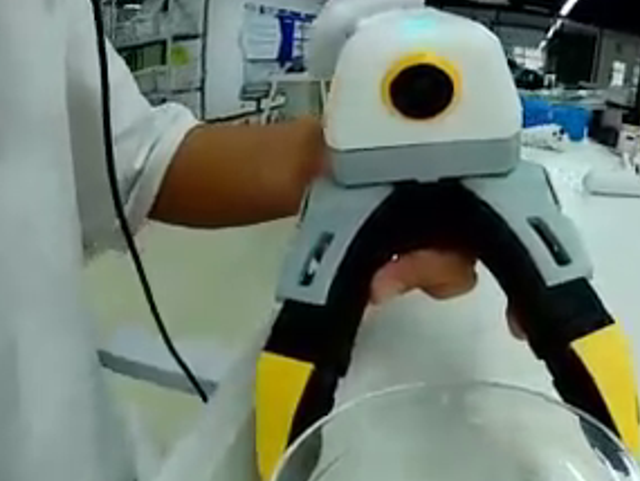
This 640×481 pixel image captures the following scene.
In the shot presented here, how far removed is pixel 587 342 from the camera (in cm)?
13.0

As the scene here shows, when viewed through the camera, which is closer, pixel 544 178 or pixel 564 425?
pixel 564 425

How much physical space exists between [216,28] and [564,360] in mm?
6373

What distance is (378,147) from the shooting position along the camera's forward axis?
0.578 feet

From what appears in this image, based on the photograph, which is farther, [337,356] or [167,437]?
[167,437]

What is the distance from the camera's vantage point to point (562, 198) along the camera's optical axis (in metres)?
0.55

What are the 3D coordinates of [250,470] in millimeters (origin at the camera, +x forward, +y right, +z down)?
(181, -34, 93)

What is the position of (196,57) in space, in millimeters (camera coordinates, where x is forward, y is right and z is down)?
(4600, -1385, -1892)

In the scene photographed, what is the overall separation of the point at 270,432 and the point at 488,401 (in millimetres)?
70

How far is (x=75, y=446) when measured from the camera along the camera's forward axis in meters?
0.25

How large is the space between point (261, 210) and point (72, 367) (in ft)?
0.57

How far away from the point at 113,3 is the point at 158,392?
497.9 cm

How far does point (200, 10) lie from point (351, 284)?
5084mm

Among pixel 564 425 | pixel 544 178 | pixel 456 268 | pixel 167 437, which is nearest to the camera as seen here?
pixel 564 425

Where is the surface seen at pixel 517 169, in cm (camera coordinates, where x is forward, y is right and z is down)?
(18.5, 8.1, -3.1)

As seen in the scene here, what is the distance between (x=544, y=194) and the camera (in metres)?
0.17

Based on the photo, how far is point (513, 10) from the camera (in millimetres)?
5844

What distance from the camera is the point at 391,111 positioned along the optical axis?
0.17m

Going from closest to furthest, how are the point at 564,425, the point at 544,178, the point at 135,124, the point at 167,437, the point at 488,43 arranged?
the point at 564,425, the point at 488,43, the point at 544,178, the point at 135,124, the point at 167,437

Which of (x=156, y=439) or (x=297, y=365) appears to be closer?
(x=297, y=365)

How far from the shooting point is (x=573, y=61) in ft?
18.68

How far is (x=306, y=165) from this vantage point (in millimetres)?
329

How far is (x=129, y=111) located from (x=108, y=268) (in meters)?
2.10
